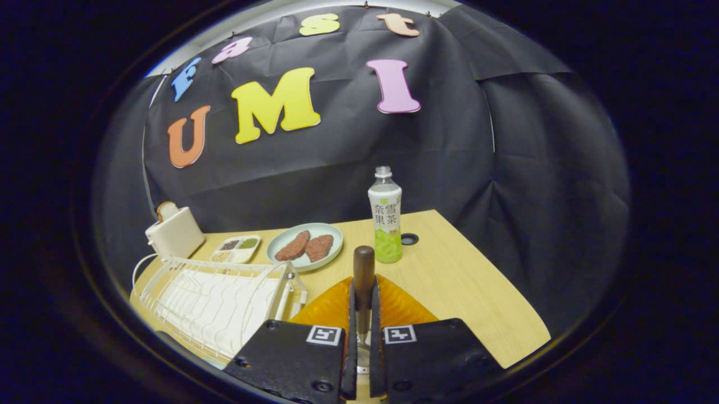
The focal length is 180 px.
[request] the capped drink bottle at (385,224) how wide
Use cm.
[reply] roughly 4.7 centimetres
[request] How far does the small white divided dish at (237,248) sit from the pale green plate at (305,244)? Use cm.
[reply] They're about 24.4 centimetres apart.
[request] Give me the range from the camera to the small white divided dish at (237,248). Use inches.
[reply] 17.2 inches.
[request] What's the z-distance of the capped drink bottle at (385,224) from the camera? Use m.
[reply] Looks like 0.309 metres.
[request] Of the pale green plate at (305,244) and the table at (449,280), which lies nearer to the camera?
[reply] Should be the table.
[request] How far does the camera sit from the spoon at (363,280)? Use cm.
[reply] It's 10.9 centimetres away.
